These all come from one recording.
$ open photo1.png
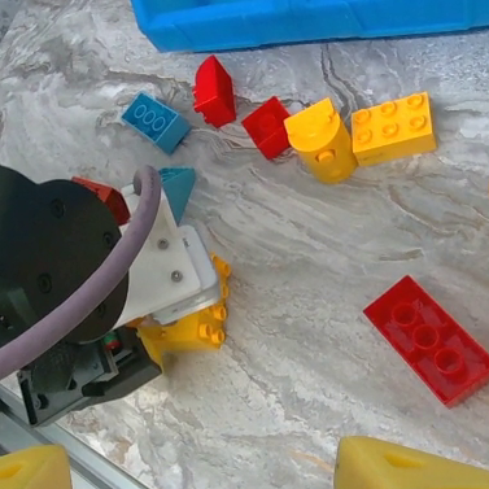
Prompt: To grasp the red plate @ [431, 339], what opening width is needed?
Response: Around 1.2 inches.

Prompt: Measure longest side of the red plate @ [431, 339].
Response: Around 2.6 inches.

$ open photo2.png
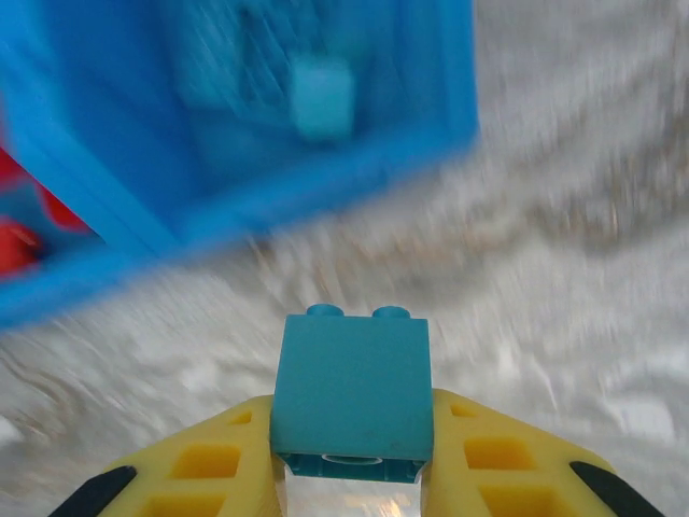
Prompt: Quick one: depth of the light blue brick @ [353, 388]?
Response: Around 3.3 inches.

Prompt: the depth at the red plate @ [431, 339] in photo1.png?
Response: Around 10.2 inches.

